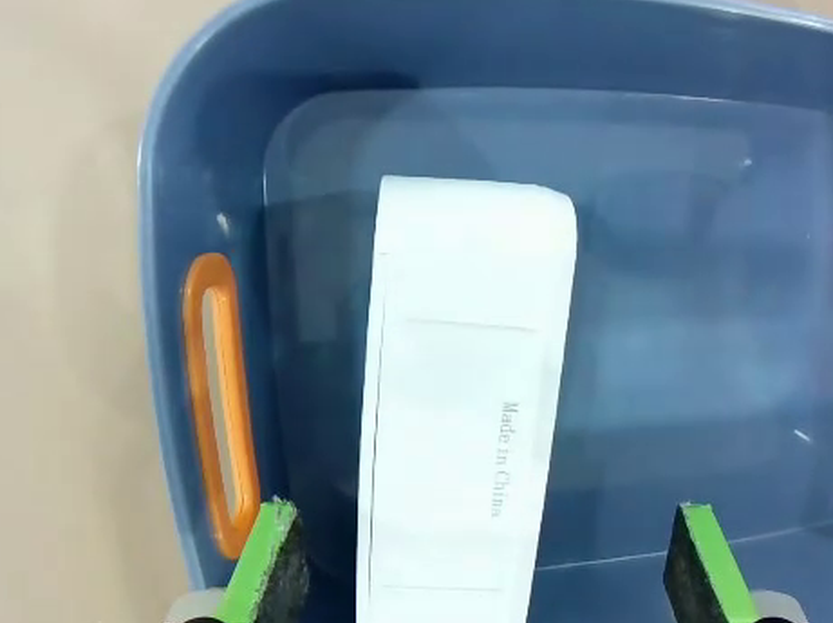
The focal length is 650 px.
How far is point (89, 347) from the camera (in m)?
0.221
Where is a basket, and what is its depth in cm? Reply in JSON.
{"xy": [608, 35], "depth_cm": 15.5}
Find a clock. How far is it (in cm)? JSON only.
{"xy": [463, 412], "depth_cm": 15.4}
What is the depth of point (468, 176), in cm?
21.7
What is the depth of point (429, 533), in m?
0.160
